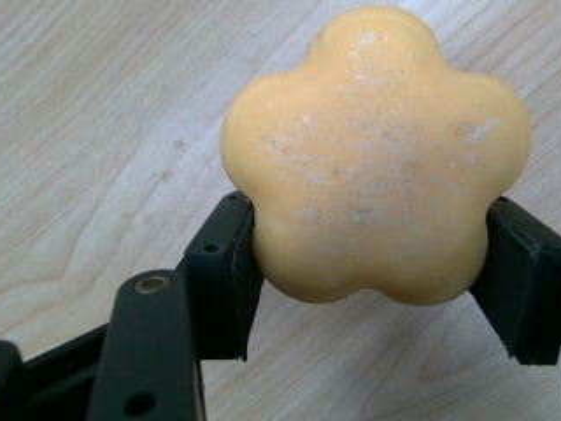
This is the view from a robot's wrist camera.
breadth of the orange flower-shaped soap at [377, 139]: 5 cm.
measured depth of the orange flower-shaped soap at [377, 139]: 6 cm.
